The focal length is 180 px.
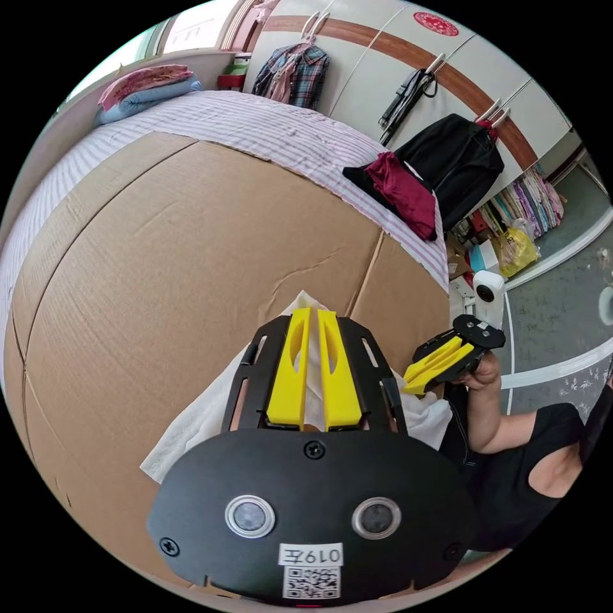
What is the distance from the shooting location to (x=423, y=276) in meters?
0.45

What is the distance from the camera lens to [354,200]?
478 mm

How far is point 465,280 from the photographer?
6.094ft

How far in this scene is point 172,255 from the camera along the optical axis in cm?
24.5

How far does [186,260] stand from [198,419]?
242mm

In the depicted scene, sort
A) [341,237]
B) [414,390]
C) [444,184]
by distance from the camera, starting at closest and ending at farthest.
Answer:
1. [414,390]
2. [341,237]
3. [444,184]

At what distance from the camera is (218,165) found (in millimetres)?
335

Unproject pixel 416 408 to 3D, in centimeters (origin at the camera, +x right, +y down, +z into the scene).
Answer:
(19.1, 17.8, 26.6)

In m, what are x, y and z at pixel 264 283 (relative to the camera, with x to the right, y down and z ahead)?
(-0.076, -0.045, 0.284)

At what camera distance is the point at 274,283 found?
0.951 feet

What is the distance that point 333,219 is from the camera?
14.95 inches

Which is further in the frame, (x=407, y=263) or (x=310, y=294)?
(x=407, y=263)

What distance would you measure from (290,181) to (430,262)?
49.4 cm

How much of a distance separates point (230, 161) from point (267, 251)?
1.067 ft

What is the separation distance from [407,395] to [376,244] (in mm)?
336

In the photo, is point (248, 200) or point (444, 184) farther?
point (444, 184)

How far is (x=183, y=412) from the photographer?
0.582ft

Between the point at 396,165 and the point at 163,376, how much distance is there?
40.92 inches

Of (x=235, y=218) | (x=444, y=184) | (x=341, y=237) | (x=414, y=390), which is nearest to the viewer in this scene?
(x=414, y=390)

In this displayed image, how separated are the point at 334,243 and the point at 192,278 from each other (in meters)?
0.28

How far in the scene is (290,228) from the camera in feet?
1.10

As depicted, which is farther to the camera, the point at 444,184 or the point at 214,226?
the point at 444,184

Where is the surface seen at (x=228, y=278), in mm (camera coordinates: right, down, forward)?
(-131, -52, 268)
